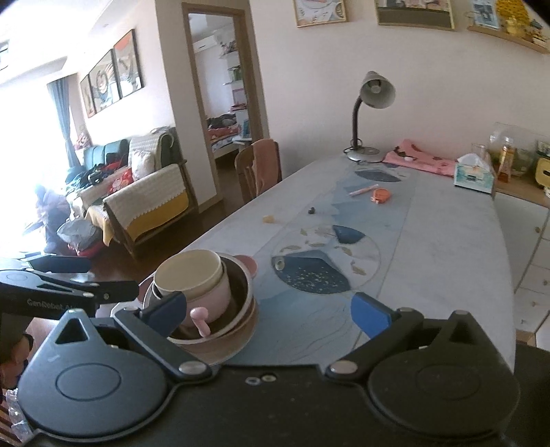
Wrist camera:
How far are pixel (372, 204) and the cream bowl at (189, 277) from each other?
Approximately 573 mm
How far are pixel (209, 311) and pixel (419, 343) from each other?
Approximately 318 mm
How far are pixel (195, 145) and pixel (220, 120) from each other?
Approximately 2132 mm
